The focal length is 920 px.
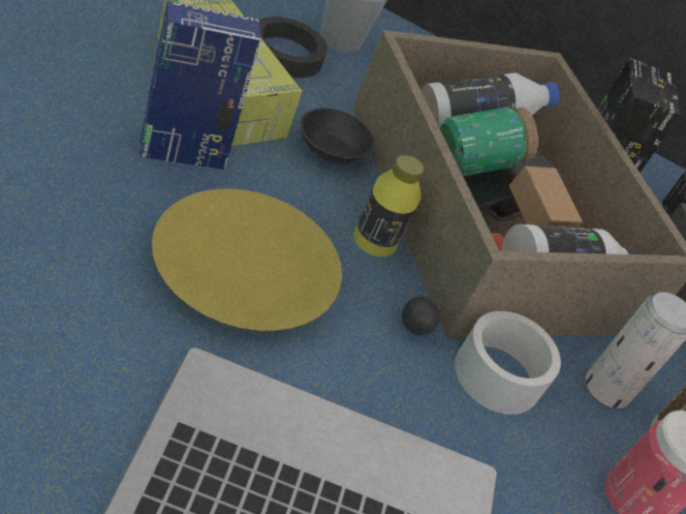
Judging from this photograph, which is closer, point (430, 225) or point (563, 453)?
point (563, 453)

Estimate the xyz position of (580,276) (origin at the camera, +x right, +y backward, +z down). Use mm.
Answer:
(243, -932, 20)

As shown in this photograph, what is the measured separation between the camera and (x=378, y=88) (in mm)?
1121

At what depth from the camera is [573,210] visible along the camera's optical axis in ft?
3.313

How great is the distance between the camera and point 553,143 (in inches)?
47.31

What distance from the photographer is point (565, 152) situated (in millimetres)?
1178

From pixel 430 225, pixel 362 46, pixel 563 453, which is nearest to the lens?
pixel 563 453

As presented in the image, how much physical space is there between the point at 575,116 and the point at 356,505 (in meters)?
0.623

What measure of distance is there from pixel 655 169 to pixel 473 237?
0.534 meters

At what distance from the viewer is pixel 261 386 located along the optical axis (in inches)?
32.37

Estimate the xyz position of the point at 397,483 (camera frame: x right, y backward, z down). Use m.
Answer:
(0.048, -0.794, 0.197)

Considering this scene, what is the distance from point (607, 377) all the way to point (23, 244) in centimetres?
59.0

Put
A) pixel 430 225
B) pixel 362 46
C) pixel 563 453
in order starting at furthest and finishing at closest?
pixel 362 46 → pixel 430 225 → pixel 563 453

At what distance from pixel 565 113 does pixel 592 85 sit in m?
0.360

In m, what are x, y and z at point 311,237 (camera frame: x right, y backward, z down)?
(-0.033, -0.970, -0.020)

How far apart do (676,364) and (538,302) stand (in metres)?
0.211

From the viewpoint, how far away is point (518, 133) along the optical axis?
40.82 inches

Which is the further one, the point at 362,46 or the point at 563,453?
the point at 362,46

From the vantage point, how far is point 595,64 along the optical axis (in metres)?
1.482

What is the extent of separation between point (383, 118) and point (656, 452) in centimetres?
51.0

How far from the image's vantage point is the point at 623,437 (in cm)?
93.1

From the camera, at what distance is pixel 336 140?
1126 mm
